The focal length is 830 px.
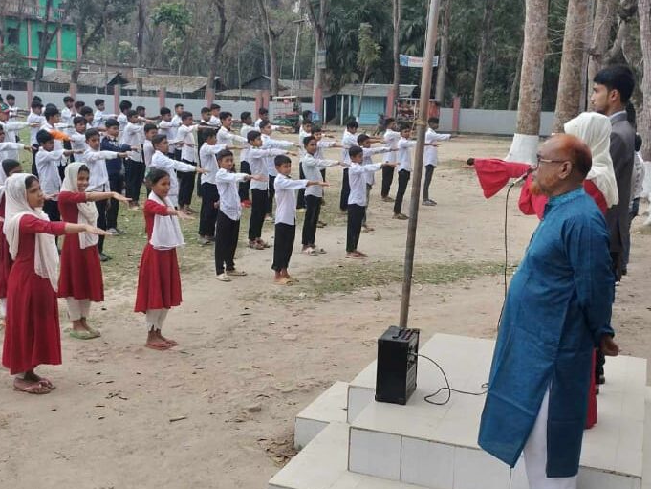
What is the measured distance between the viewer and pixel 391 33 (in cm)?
3983

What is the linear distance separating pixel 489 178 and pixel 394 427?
4.56 ft

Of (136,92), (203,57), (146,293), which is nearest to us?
(146,293)

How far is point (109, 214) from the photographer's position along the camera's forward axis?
12.2 m

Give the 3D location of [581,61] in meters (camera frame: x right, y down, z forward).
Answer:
(5.05, -3.60, 16.47)

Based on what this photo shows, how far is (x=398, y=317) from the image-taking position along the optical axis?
8033 millimetres

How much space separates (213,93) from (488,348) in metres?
33.3

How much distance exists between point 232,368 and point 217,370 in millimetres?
122

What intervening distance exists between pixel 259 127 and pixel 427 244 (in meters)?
4.08

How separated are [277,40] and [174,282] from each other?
4393 cm

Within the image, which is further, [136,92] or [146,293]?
[136,92]

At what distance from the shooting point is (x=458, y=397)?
14.9 ft

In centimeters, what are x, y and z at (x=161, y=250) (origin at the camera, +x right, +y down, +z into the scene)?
(-138, 5, 694)

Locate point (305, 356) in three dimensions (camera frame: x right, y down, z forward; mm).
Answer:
(-165, 919, 6765)

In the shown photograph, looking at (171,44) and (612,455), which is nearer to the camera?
(612,455)

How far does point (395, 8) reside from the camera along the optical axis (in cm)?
3375

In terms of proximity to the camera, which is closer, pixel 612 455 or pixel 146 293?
pixel 612 455

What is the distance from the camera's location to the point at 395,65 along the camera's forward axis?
3416cm

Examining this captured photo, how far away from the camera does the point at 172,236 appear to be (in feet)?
22.9

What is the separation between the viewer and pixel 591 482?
3655mm

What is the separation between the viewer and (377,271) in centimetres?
1020

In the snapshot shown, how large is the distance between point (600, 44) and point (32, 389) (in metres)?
14.4

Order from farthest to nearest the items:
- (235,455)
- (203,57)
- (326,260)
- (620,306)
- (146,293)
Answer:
1. (203,57)
2. (326,260)
3. (620,306)
4. (146,293)
5. (235,455)
